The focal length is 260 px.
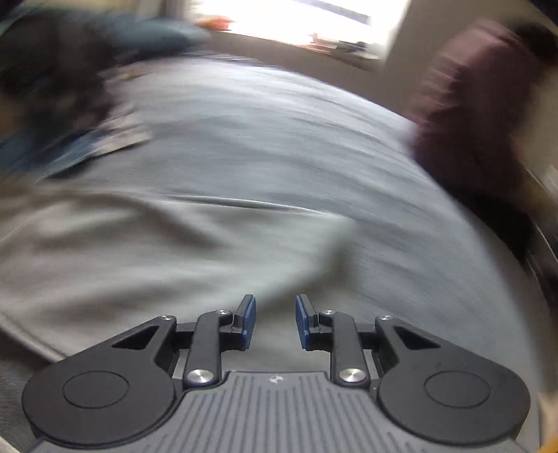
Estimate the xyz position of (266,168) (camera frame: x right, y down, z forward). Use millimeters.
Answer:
(-15, -102, 374)

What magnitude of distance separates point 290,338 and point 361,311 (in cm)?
8.2

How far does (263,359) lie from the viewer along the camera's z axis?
0.591ft

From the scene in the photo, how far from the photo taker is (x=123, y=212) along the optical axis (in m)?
0.244

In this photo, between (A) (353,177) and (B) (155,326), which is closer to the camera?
(B) (155,326)

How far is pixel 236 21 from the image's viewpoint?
154.9cm

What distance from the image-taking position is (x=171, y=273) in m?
0.212

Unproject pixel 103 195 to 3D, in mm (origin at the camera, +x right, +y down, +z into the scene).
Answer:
(-204, -49, 253)

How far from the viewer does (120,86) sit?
38.0 centimetres

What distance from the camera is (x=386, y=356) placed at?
69mm

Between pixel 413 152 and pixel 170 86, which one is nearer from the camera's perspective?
pixel 170 86

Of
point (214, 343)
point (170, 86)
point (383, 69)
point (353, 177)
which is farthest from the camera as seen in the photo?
point (383, 69)

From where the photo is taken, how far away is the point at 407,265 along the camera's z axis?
0.304 metres

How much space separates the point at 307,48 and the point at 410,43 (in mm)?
776

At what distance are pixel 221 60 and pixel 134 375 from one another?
125.1 centimetres

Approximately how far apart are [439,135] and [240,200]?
0.610 meters

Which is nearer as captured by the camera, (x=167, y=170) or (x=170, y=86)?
(x=167, y=170)

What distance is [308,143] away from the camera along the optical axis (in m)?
0.477

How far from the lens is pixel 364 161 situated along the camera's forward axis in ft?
1.624

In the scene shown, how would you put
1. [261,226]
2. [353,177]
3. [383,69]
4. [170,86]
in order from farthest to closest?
[383,69] → [170,86] → [353,177] → [261,226]

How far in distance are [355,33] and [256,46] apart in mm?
1024

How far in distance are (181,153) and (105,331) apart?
27.3 cm

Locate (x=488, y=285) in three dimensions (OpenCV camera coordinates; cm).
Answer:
(36.1, 8.3, 32.7)
